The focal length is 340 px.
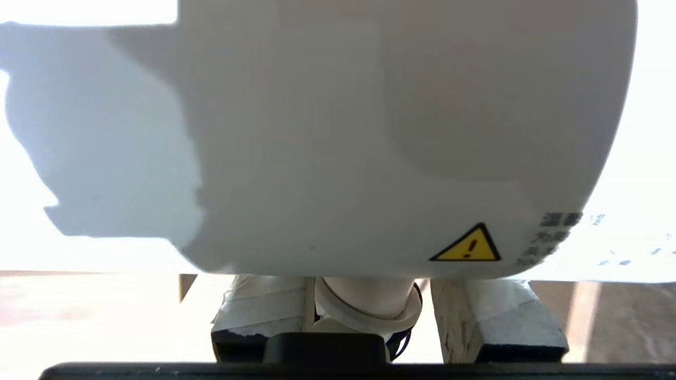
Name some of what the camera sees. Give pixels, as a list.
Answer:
- yellow warning triangle [466, 247]

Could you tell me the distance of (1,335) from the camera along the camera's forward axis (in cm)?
28.5

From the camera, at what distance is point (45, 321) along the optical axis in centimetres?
28.9

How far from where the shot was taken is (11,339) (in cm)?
28.7

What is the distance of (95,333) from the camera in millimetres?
295

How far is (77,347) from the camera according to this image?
0.974ft

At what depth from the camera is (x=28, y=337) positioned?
289 millimetres
